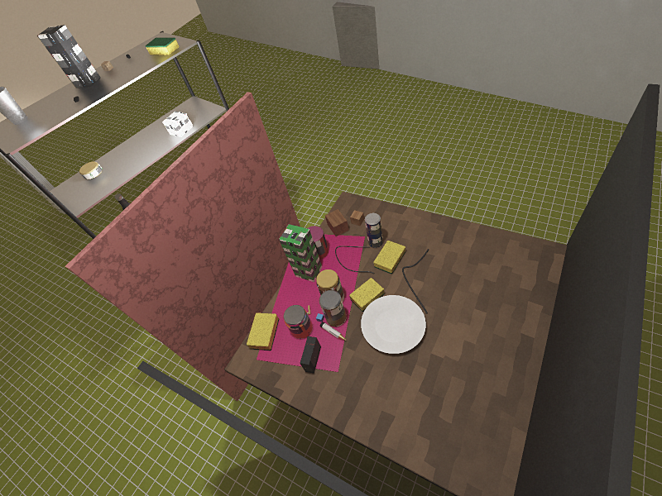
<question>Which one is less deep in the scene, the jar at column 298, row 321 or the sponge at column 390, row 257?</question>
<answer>The jar.</answer>
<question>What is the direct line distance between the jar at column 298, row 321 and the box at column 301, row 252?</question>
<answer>0.2 m.</answer>
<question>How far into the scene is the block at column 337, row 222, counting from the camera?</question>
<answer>1.4 m.</answer>
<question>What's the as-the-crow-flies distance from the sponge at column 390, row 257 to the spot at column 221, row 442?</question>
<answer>1.3 m.</answer>
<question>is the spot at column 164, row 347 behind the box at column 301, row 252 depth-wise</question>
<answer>Yes.</answer>
